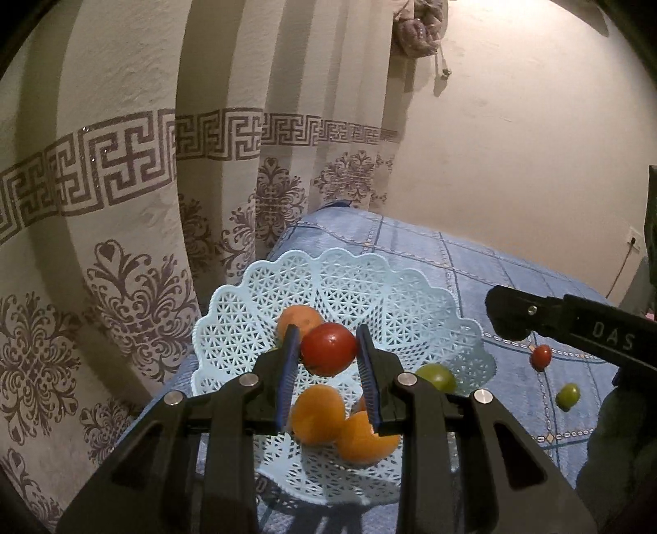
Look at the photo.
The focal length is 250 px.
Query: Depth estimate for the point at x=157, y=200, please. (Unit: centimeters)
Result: 12.5 centimeters
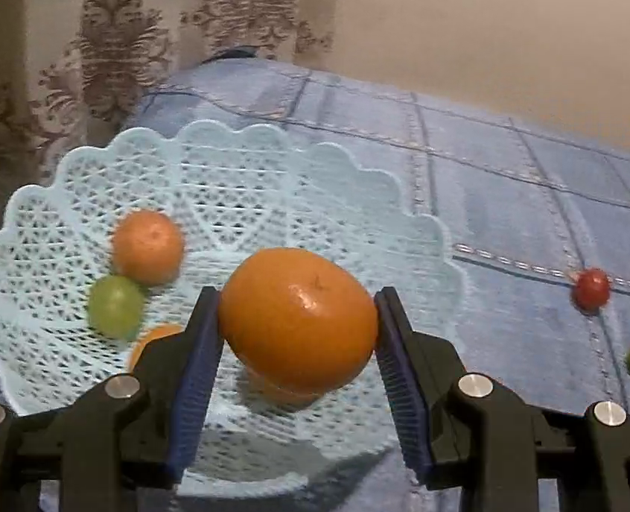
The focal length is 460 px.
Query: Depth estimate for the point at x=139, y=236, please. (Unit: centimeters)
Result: 21.5 centimeters
